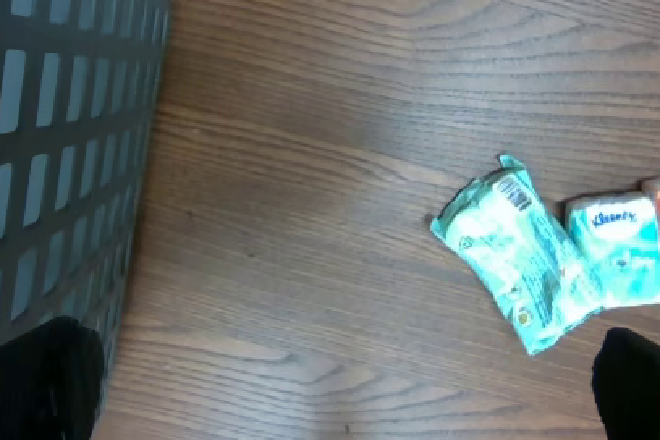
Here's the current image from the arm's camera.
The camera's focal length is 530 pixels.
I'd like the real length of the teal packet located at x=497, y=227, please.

5 in

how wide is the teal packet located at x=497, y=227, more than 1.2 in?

Yes

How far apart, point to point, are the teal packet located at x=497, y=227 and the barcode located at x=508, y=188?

1 in

